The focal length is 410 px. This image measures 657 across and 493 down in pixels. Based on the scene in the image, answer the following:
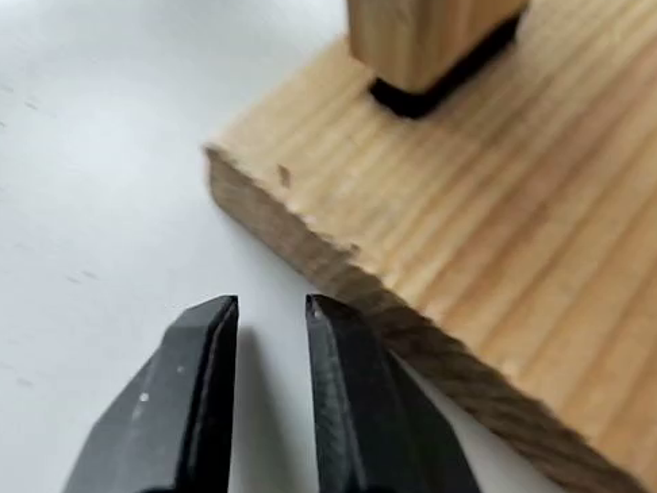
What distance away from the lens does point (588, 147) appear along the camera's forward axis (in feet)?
0.35

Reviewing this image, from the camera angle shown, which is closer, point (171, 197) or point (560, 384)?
point (560, 384)

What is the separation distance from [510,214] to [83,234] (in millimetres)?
108

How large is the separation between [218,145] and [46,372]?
0.07 meters

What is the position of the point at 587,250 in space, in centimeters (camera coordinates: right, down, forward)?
(5.4, 0.1, 9.3)

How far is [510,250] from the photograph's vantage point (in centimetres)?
9.2

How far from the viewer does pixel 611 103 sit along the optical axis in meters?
0.11

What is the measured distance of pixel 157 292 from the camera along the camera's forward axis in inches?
4.07

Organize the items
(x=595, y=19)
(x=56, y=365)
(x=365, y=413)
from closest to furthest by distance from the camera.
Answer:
(x=365, y=413)
(x=56, y=365)
(x=595, y=19)

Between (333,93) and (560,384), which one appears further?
(333,93)

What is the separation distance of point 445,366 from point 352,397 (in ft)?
0.12

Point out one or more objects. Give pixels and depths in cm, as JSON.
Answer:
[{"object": "seat board", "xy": [513, 220], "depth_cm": 9.5}]

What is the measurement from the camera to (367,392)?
63 millimetres

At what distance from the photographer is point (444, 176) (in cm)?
10.0

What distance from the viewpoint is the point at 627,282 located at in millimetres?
90

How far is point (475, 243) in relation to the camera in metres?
0.09

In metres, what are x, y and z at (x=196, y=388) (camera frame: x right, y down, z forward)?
(-0.021, 0.022, 0.061)

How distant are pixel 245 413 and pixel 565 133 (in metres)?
0.10
